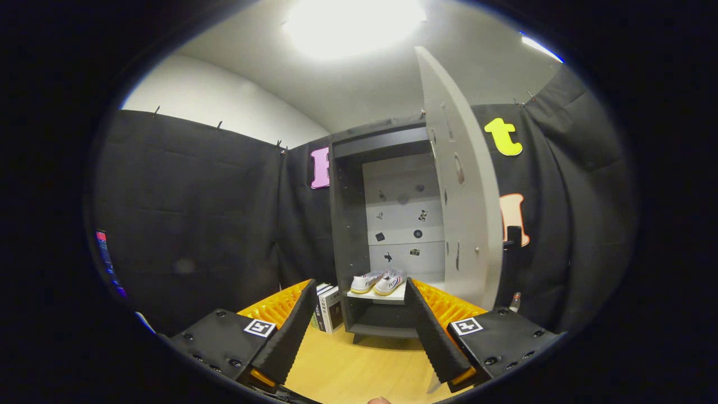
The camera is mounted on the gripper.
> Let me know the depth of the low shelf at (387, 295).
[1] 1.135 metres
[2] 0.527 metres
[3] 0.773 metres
[2] 0.527 metres
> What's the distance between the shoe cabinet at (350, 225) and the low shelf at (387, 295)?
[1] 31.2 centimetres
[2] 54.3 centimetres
[1] 31.2 centimetres
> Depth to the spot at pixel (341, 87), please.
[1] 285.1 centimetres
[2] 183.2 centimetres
[2] 183.2 centimetres
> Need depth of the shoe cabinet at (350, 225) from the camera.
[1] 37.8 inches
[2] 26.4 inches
[2] 26.4 inches
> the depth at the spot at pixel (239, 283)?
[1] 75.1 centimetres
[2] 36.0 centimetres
[1] 75.1 centimetres
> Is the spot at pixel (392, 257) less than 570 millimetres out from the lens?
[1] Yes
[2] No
[2] No
